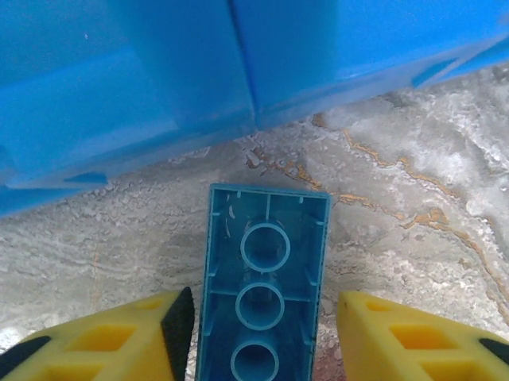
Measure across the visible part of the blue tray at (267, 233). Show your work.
Physical size ≈ 3.0 cm
Opposite edges: (204, 281), (319, 291)
Apparent size = sqrt((319 - 204)^2 + (291 - 281)^2) = 115 px
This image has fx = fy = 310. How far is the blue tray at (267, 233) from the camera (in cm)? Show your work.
Depth = focal length * physical size / apparent size = 310 * 3.0 / 115 = 8.1 cm
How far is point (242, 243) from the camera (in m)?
0.079
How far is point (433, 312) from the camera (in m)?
0.105
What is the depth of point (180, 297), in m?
0.082
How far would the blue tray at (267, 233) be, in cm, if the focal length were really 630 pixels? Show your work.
Depth = focal length * physical size / apparent size = 630 * 3.0 / 115 = 16.4 cm
